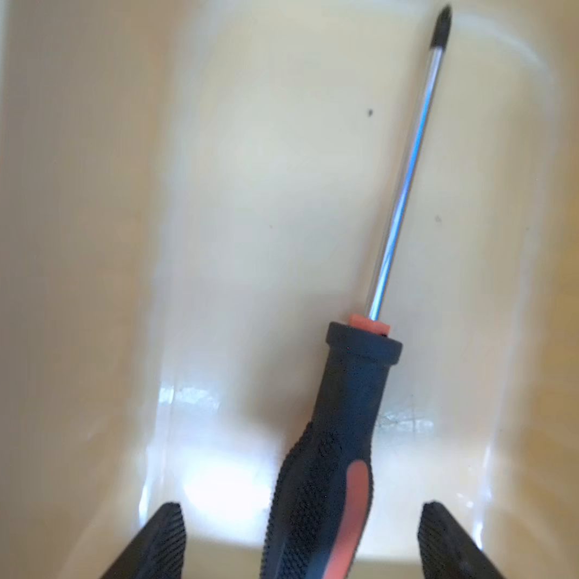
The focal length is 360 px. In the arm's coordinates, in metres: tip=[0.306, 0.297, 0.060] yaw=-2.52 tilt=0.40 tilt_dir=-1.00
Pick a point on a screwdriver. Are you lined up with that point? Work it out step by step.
Screwdriver: pixel (323, 490)
Going straight down, the gripper lands at: (305, 484)
Gap right in the image ≈ 0.005 m
Gap up in the image ≈ -0.001 m
Image right, in the arm's axes = (cos(yaw), sin(yaw)) = (cos(-2.52), sin(-2.52)) = (-0.813, -0.582)
Image up, in the arm's axes = (-sin(yaw), cos(yaw)) = (0.582, -0.813)
Move = gap right · image right + gap up · image up = 0.005 · (-0.813, -0.582) + (-0.001) · (0.582, -0.813) = (-0.005, -0.002) m
New position = tip + move = (0.306, 0.297) + (-0.005, -0.002) = (0.301, 0.295) m
Length of the move = √((-0.005)² + (-0.002)²) = 0.005 m
Lined up (within 0.02 m)? 0.005 < 0.02, so yes
